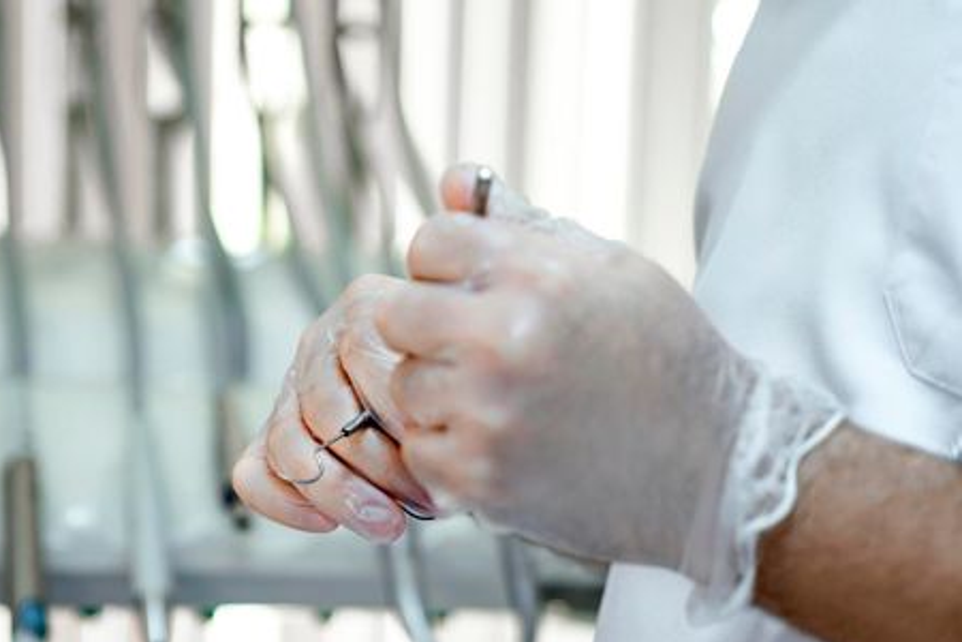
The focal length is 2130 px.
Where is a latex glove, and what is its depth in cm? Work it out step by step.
Position in the image: (591, 399)
Endpoints: (411, 283), (779, 518)
Size in pixels = √((779 - 411)² + (518 - 283)²) = 437 px
Real size ≈ 12.9 cm
Depth = focal length · real size / size in pixels = 2130 · 12.9 / 437 = 62.9 cm
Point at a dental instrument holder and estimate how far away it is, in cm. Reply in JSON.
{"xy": [97, 450], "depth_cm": 107.1}
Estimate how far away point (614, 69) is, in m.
1.304
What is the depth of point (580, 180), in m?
1.309
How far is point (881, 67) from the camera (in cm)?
78.6
